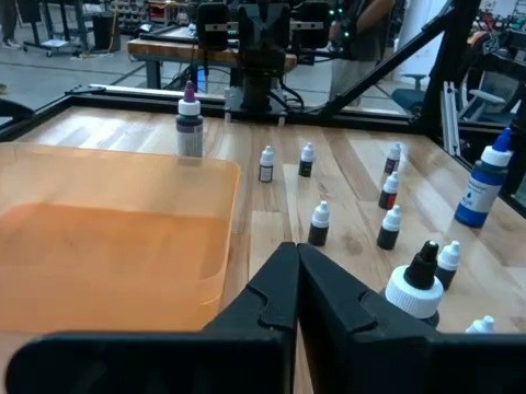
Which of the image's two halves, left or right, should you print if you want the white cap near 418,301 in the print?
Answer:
right
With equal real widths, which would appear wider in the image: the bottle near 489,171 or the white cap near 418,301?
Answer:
the white cap
